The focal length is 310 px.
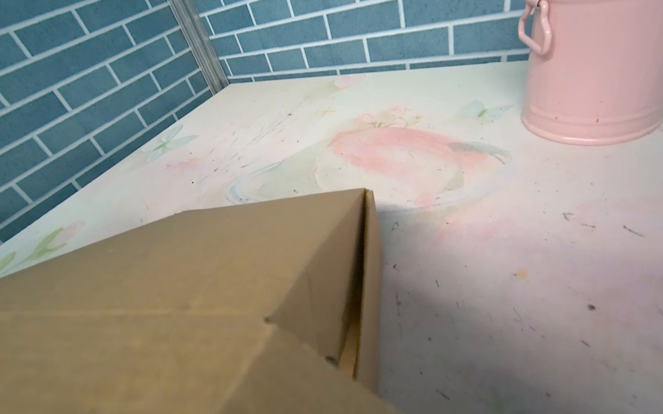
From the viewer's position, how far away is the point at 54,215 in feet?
1.438

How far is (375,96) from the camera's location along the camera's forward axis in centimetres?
42.9

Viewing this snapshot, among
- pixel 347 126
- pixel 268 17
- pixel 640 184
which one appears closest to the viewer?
pixel 640 184

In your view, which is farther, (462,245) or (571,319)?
(462,245)

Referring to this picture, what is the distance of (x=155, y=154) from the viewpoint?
1.654 feet

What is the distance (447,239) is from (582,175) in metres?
0.111

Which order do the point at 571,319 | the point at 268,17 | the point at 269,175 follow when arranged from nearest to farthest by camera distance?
the point at 571,319 < the point at 269,175 < the point at 268,17

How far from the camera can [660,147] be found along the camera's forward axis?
0.240 meters

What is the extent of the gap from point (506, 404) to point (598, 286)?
0.083 metres

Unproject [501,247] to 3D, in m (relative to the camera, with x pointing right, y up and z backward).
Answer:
(0.110, -0.024, -0.212)

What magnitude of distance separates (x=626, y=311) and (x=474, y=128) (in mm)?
191

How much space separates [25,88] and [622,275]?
71.3 cm

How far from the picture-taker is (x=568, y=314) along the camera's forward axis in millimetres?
173

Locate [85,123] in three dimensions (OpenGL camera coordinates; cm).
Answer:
(-43.1, 13.7, -52.2)

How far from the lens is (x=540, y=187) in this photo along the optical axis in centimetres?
24.1

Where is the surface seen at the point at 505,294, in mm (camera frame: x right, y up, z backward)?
(99, -47, -189)

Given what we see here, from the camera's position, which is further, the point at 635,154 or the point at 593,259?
the point at 635,154

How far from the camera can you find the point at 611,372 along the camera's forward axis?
0.151 metres

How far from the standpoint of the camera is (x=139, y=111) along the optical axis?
593 millimetres

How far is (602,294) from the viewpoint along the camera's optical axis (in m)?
0.177

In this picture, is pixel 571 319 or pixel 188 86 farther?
pixel 188 86

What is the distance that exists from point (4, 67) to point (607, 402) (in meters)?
0.715

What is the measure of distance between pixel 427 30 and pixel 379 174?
0.252 meters
